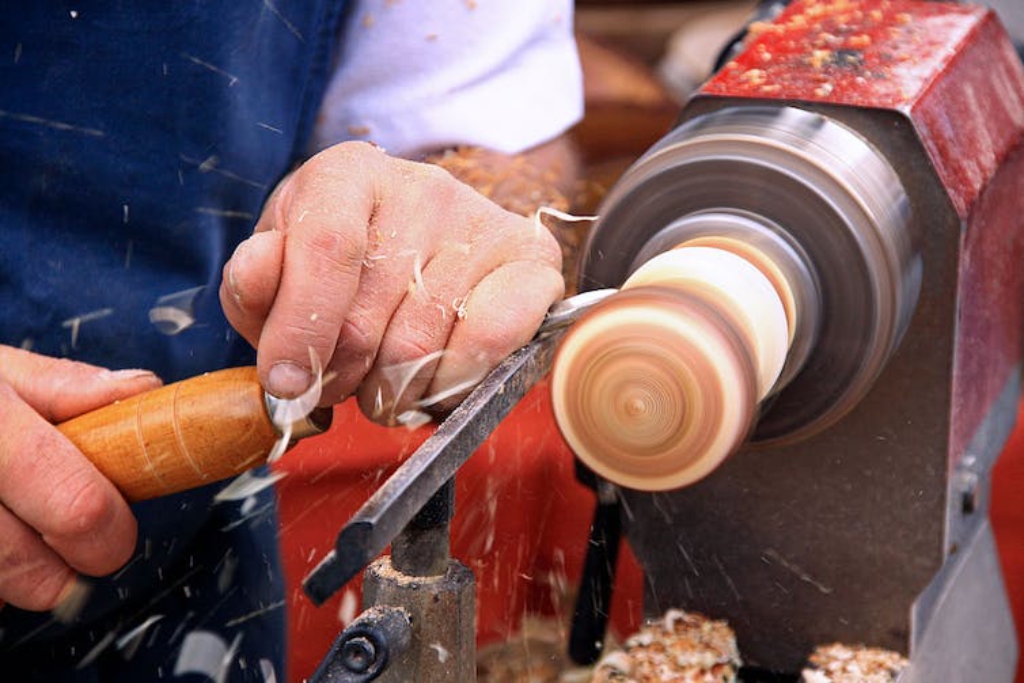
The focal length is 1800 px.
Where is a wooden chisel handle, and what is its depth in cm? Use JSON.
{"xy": [182, 435], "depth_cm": 55.0}
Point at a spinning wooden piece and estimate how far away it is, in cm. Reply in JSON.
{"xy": [671, 367], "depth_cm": 50.9}
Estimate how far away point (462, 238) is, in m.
0.594
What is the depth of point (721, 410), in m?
0.508
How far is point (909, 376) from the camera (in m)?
0.603
